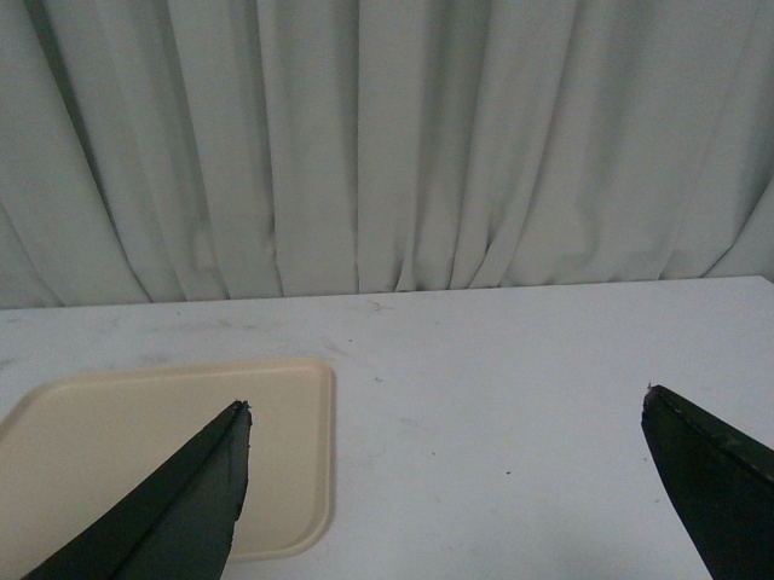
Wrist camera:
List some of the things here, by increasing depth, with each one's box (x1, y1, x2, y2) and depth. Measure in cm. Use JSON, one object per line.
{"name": "beige plastic tray", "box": [0, 359, 333, 580], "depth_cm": 43.0}
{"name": "gray curtain", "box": [0, 0, 774, 308], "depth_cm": 50.9}

